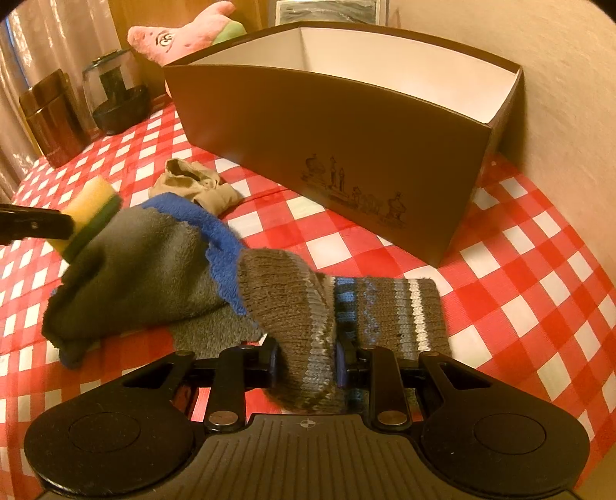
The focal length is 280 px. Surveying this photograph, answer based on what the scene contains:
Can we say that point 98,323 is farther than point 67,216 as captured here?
Yes

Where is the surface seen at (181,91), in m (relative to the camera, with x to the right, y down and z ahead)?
(-0.138, -0.193, 0.252)

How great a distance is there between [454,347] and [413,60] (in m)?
0.342

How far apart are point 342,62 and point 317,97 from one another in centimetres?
28.7

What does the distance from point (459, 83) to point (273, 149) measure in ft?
0.825

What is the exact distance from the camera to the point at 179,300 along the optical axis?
181 mm

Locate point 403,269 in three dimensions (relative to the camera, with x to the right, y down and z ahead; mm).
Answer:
(68, 2, 197)

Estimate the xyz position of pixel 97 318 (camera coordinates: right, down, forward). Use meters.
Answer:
(-0.155, 0.038, 0.169)

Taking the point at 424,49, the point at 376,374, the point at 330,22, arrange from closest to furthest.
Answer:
the point at 376,374 → the point at 424,49 → the point at 330,22

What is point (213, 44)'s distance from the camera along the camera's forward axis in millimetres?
361

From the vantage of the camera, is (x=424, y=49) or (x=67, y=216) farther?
(x=424, y=49)

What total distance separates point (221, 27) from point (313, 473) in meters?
0.575

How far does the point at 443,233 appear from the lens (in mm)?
167

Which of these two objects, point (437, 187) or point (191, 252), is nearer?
point (437, 187)

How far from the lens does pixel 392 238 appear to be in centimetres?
20.8

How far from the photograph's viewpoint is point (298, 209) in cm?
24.1

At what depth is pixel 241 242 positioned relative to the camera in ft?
0.701

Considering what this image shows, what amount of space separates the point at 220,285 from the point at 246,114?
0.144 metres

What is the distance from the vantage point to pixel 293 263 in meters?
0.129

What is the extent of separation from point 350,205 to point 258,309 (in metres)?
0.124

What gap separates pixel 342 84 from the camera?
0.137m

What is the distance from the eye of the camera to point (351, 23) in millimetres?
290

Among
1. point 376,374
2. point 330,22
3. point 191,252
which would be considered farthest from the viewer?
point 330,22
